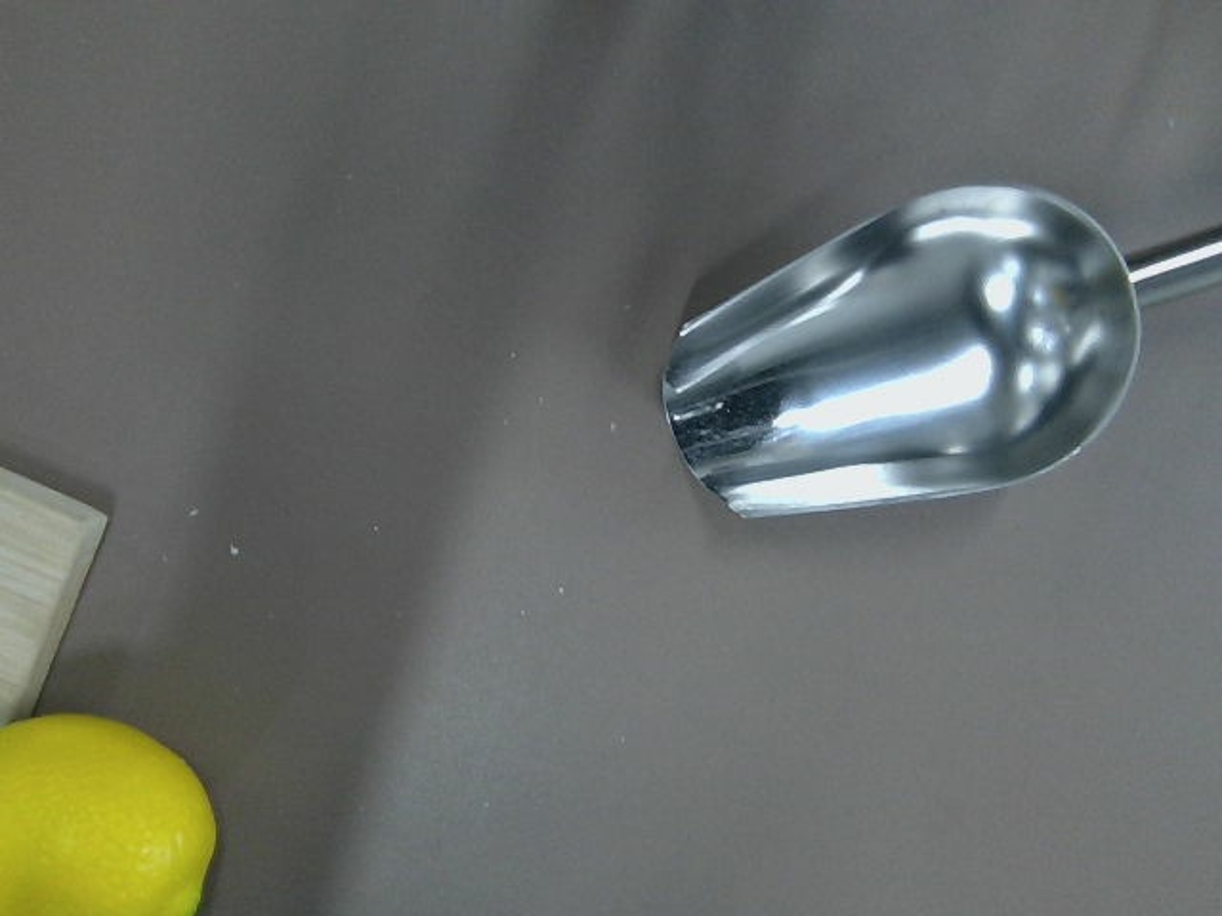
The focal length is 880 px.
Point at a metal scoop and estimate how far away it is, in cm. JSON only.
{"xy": [944, 352], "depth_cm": 29.6}
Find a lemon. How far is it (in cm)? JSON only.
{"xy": [107, 825], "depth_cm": 27.4}
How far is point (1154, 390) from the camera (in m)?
0.322
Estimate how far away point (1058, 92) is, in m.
0.310
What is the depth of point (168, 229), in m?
0.308
